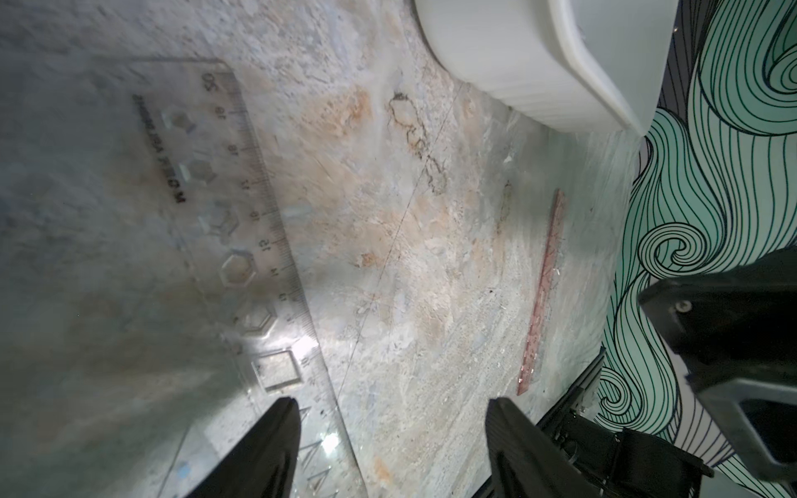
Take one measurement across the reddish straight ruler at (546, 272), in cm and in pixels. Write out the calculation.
Physical size ≈ 21.0 cm
Edges: (523, 393), (562, 193)
Apparent size = √((562 - 523)² + (393 - 193)²) = 204 px
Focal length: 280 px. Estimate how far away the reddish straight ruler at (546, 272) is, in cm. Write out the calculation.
Depth = focal length · physical size / apparent size = 280 · 21.0 / 204 = 28.8 cm
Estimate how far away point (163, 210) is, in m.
0.081
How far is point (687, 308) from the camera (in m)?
0.141
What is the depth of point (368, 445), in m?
0.157
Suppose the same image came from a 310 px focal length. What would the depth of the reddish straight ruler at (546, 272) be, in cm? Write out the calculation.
Depth = focal length · physical size / apparent size = 310 · 21.0 / 204 = 31.9 cm
